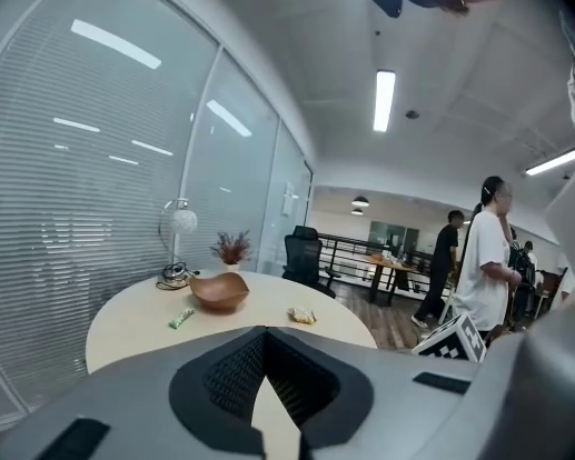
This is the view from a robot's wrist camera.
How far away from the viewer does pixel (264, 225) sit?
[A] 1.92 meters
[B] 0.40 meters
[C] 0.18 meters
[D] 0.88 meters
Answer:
A
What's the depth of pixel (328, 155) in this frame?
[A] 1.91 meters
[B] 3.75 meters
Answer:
B
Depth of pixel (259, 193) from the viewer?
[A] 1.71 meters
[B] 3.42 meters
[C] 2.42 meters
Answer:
A
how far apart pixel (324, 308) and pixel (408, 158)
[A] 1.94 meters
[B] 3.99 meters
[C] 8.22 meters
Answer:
B
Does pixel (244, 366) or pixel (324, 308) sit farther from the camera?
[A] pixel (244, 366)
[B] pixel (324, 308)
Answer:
B
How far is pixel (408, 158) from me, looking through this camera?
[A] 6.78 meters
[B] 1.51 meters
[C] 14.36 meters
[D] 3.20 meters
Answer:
D
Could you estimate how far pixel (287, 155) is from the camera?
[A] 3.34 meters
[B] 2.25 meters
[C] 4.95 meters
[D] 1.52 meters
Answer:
B
